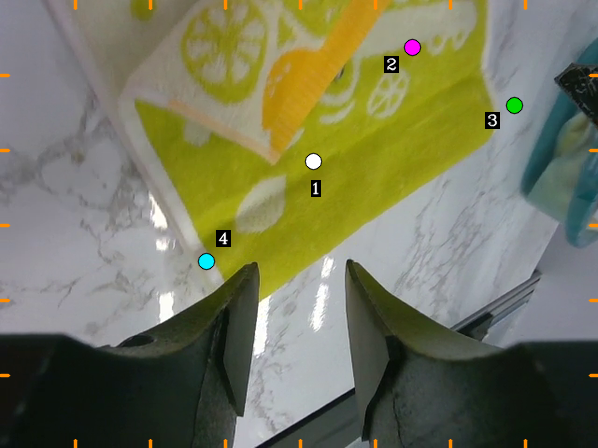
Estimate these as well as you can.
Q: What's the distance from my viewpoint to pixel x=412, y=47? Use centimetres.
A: 21.9 cm.
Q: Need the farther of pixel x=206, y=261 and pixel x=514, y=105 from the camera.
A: Pixel x=514, y=105.
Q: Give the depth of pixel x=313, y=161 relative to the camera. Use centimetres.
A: 21.3 cm.
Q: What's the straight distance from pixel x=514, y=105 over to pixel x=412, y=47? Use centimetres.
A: 18.5 cm.
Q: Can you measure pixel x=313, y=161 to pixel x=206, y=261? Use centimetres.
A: 8.2 cm.
